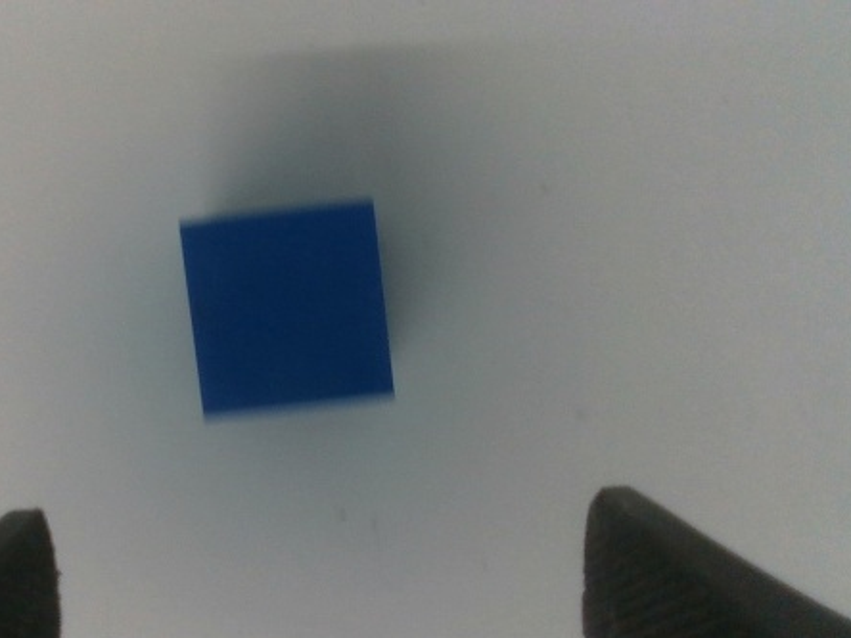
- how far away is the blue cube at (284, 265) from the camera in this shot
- 0.215 m.
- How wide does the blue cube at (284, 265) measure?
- 0.048 m.
